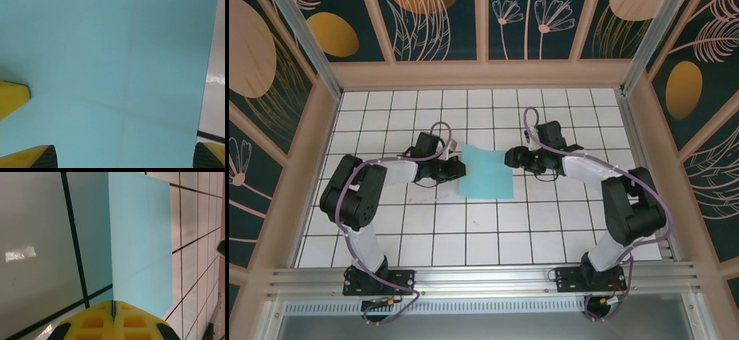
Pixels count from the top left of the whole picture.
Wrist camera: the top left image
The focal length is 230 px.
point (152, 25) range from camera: 0.162 m
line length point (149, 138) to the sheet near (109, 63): 0.068 m
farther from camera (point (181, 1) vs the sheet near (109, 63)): the sheet near (109, 63)
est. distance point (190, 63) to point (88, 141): 0.117 m
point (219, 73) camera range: 0.135 m
